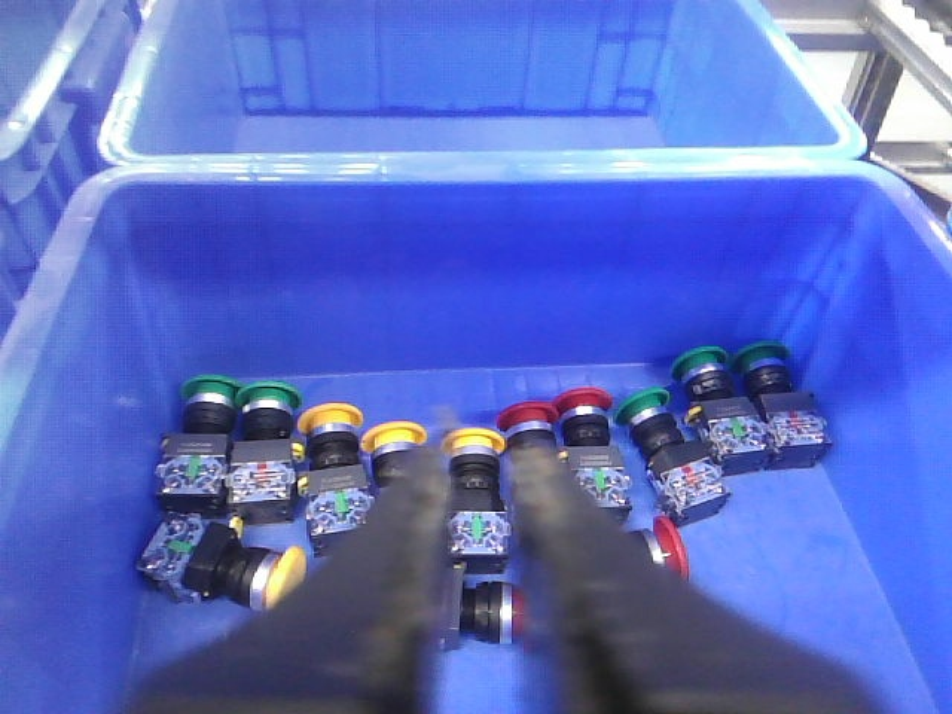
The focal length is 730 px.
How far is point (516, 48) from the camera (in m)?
0.666
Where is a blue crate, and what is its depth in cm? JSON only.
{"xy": [351, 85], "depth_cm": 67.8}
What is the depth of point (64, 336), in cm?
30.5
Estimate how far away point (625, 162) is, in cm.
39.5
